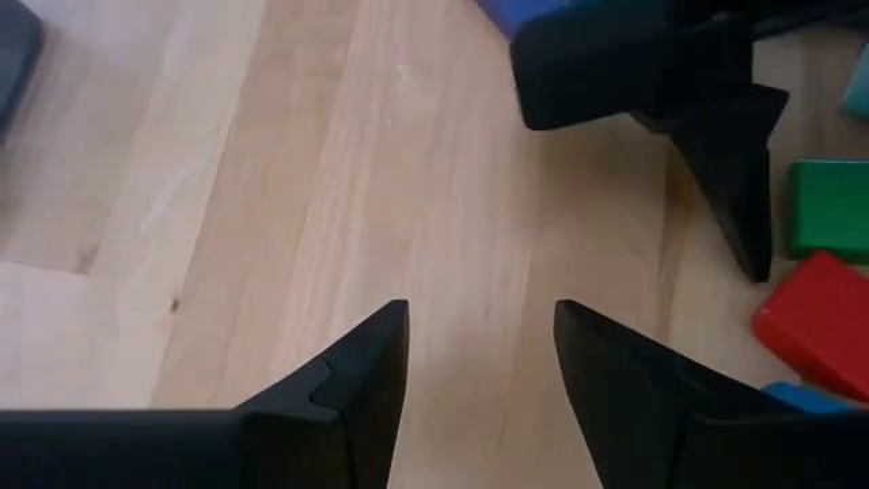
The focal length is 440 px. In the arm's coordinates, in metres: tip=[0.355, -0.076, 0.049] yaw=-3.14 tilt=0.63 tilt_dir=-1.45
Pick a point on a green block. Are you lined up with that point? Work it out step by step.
Green block: at (828, 182)
Where the gripper would land if it went straight down: (478, 340)
Error right in the image: about 0.119 m
Error up in the image: about 0.051 m
Image right, in the arm's axes = (cos(yaw), sin(yaw)) = (cos(-3.14), sin(-3.14)) = (-1.000, -0.002)
Image up, in the arm's axes = (-sin(yaw), cos(yaw)) = (0.002, -1.000)
Move = error right * image right + error up * image up = 0.119 * (-1.000, -0.002) + 0.051 * (0.002, -1.000) = (-0.119, -0.051) m
Target = tip + move = (0.355, -0.076) + (-0.119, -0.051) = (0.236, -0.127) m
Length of the move = sqrt((-0.119)^2 + (-0.051)^2) = 0.129 m
Lined up (within 0.02 m)? 0.129 >= 0.02, so no
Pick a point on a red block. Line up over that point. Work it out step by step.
Red block: at (809, 323)
Where the gripper would land if it went straight down: (478, 340)
Error right in the image: about 0.101 m
Error up in the image: about 0.003 m
Image right, in the arm's axes = (cos(yaw), sin(yaw)) = (cos(-3.14), sin(-3.14)) = (-1.000, -0.002)
Image up, in the arm's axes = (-sin(yaw), cos(yaw)) = (0.002, -1.000)
Move = error right * image right + error up * image up = 0.101 * (-1.000, -0.002) + 0.003 * (0.002, -1.000) = (-0.101, -0.003) m
Target = tip + move = (0.355, -0.076) + (-0.101, -0.003) = (0.254, -0.079) m
Length of the move = sqrt((-0.101)^2 + (-0.003)^2) = 0.101 m
Lined up already (within 0.02 m)? 0.101 >= 0.02, so no
